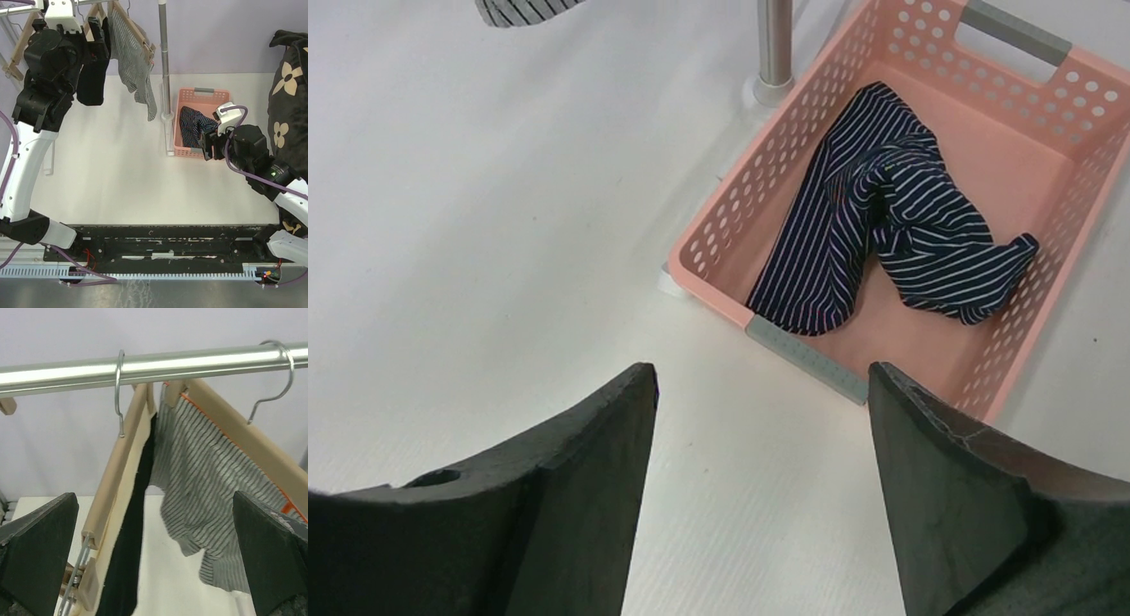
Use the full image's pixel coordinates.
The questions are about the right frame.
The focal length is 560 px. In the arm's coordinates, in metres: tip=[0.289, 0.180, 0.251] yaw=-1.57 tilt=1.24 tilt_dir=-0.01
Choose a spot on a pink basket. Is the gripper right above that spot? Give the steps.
Pink basket: pixel (1060, 109)
Going straight down, the gripper lands at: (760, 456)
Error right in the image ≈ 0.228 m
Error up in the image ≈ 0.251 m
Image right, in the arm's axes = (cos(yaw), sin(yaw)) = (cos(-1.57), sin(-1.57)) = (0.001, -1.000)
Image up, in the arm's axes = (-sin(yaw), cos(yaw)) = (1.000, 0.001)
Move = error right × image right + error up × image up = 0.228 × (0.001, -1.000) + 0.251 × (1.000, 0.001) = (0.251, -0.228) m
Goal = tip + move = (0.289, 0.180) + (0.251, -0.228) = (0.540, -0.048) m
Distance to move = √(0.251² + (-0.228)²) = 0.339 m
Lined up (within 0.02 m)? 0.339 ≥ 0.02, so no
